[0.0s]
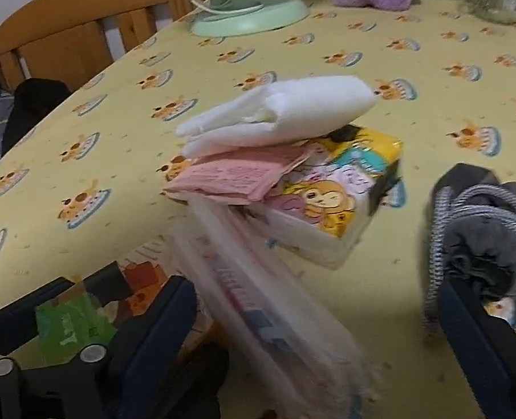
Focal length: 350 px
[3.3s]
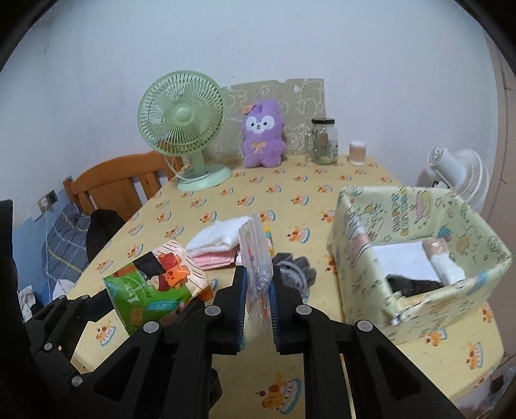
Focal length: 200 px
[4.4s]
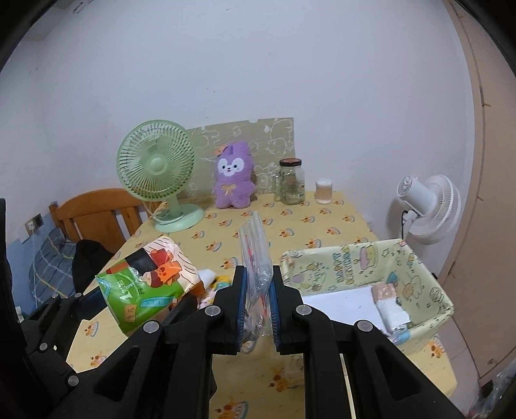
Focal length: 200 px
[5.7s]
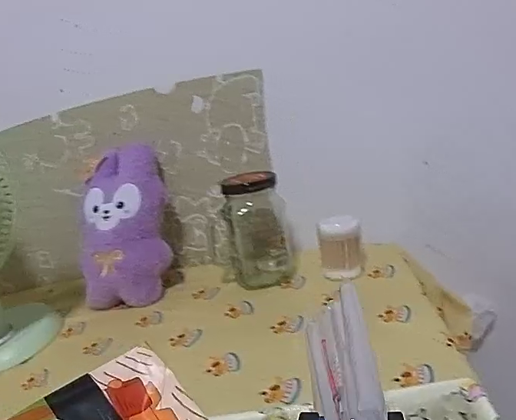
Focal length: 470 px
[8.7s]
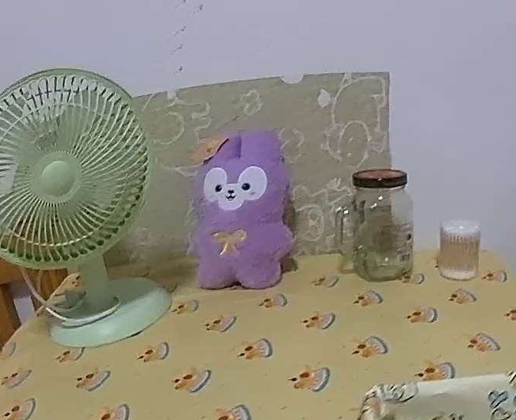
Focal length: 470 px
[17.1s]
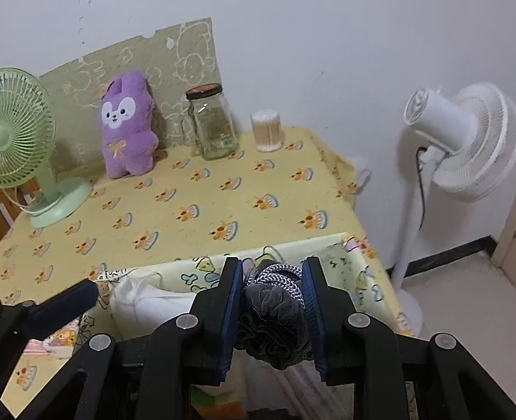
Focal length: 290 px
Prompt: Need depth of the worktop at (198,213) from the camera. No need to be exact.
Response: 17 inches

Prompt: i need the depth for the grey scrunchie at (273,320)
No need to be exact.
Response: 4 inches

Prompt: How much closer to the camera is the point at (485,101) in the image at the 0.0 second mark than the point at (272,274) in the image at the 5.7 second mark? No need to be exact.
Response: 15 inches

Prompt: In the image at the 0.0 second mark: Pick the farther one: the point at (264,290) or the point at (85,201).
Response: the point at (85,201)

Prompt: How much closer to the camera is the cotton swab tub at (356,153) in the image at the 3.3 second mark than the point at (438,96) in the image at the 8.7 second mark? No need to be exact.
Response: 5 inches

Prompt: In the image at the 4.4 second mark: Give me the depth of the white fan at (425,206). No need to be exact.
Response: 21 inches

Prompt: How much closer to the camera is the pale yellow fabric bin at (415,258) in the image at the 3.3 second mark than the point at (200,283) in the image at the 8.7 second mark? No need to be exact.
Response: 18 inches

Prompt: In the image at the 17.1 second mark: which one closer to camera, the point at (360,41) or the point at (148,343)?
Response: the point at (148,343)

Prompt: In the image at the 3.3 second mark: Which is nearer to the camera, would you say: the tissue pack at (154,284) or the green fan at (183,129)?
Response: the tissue pack

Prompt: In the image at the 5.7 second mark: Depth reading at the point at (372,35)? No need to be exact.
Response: 25 inches

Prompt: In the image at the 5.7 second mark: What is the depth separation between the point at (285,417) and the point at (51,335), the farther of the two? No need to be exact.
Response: 14 inches

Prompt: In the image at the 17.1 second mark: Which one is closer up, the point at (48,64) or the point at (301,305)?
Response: the point at (301,305)

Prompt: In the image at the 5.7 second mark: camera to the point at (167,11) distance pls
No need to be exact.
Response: 25 inches

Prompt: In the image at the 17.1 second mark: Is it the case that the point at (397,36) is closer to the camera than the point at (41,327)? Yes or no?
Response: no

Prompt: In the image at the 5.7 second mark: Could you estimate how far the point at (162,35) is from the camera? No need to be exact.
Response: 26 inches

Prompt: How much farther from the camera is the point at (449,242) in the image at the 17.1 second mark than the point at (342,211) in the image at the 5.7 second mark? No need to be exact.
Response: 11 inches

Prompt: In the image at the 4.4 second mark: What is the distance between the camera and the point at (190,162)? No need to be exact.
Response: 19 inches

